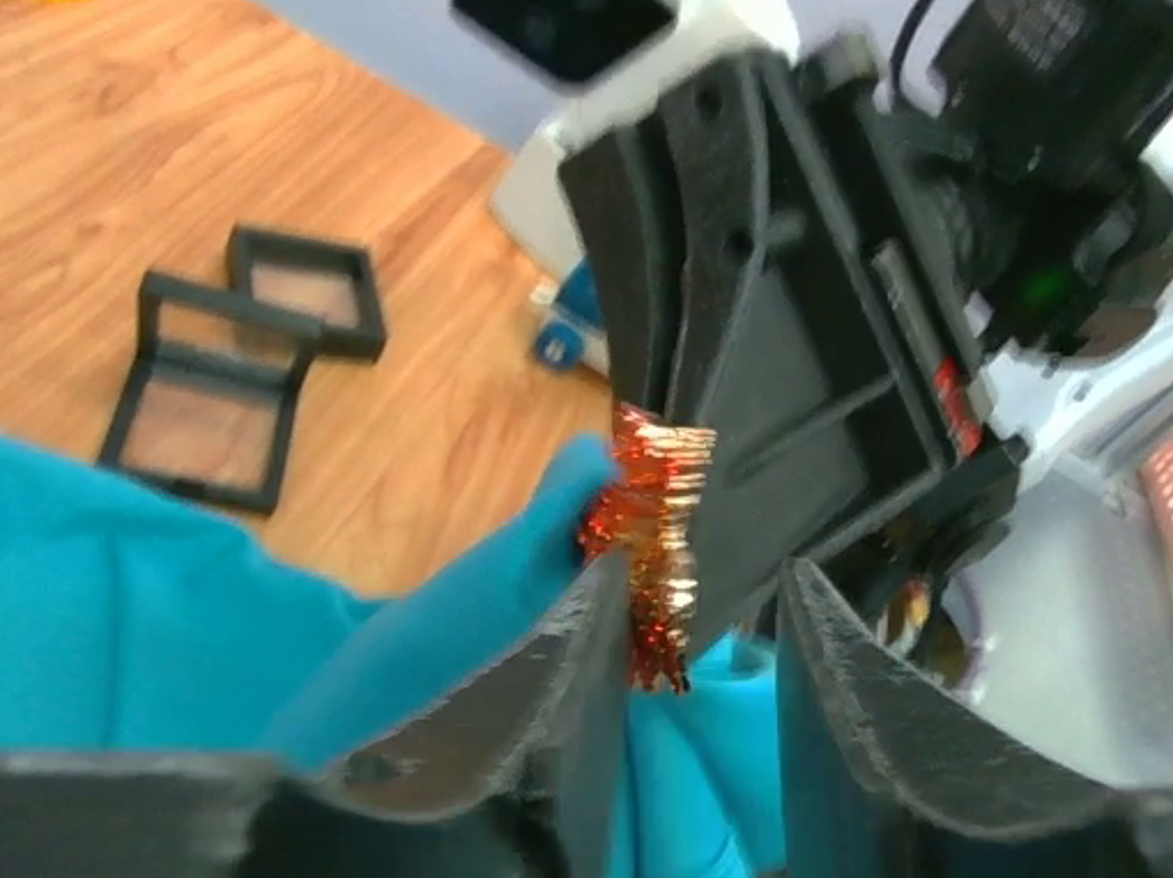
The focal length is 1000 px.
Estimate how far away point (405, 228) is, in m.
0.594
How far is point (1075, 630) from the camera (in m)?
0.667
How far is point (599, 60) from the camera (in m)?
0.240
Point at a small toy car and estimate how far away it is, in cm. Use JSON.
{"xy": [569, 343], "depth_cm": 56.8}
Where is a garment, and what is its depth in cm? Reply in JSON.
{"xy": [33, 607], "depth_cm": 35.3}
